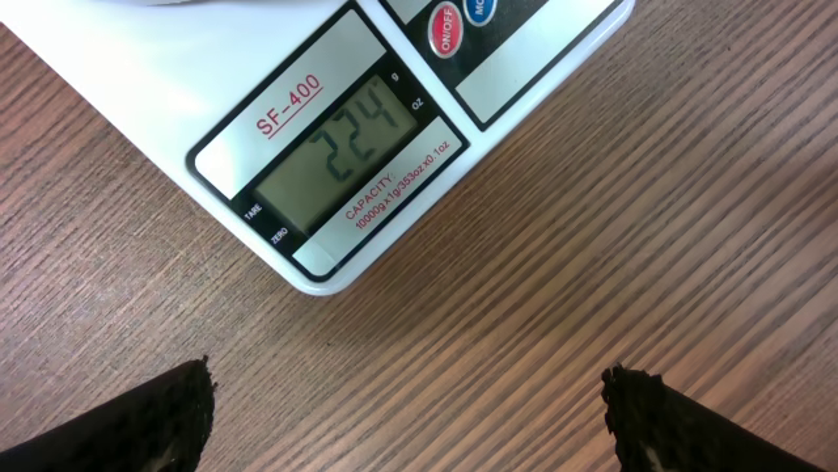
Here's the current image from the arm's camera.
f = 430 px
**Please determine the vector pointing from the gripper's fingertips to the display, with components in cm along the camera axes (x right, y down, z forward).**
(-2.2, -6.0, 3.4)

